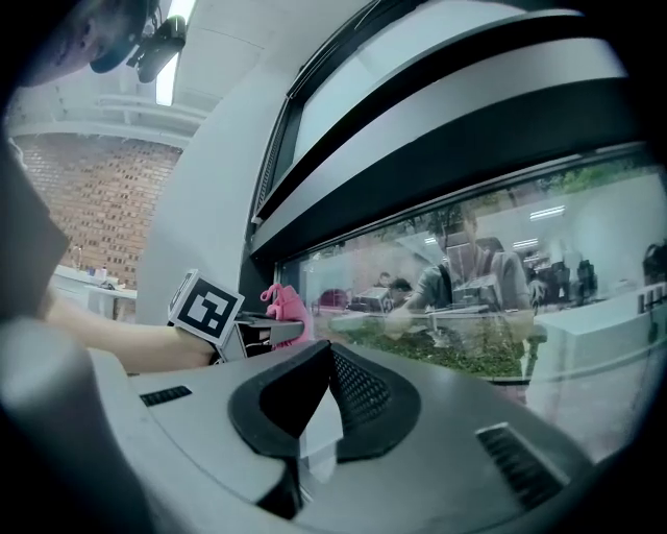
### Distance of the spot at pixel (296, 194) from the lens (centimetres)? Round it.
Roughly 21 centimetres

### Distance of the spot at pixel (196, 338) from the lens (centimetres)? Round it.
Roughly 15 centimetres

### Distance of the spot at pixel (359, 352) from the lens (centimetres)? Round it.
Roughly 9 centimetres

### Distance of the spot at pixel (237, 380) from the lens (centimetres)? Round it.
Roughly 5 centimetres

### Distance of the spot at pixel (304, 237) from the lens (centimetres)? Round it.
Roughly 26 centimetres

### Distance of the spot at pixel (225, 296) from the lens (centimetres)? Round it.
Roughly 17 centimetres

